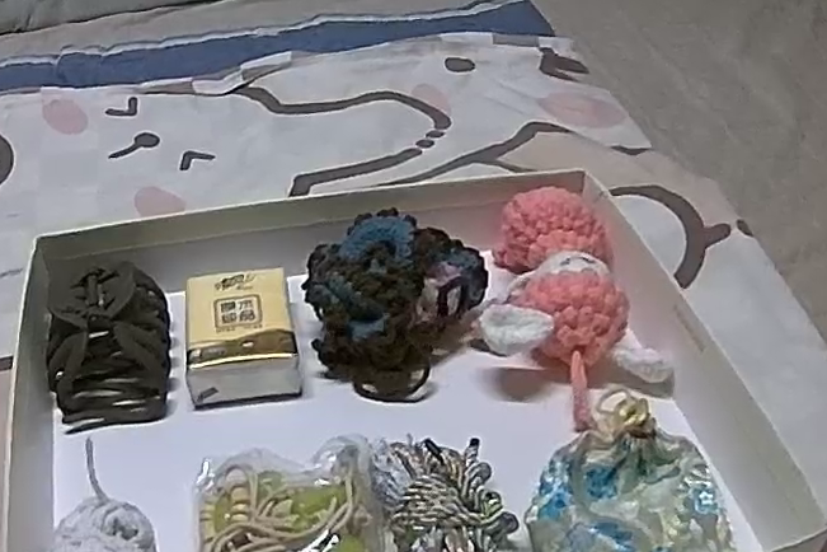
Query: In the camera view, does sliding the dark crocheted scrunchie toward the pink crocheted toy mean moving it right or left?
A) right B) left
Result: A) right
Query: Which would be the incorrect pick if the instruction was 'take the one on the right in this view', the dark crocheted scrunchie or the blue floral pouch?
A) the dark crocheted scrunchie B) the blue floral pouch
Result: A) the dark crocheted scrunchie
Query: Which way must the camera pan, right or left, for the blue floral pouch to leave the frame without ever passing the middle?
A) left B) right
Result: A) left
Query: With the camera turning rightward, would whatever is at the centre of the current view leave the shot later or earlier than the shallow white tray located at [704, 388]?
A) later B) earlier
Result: B) earlier
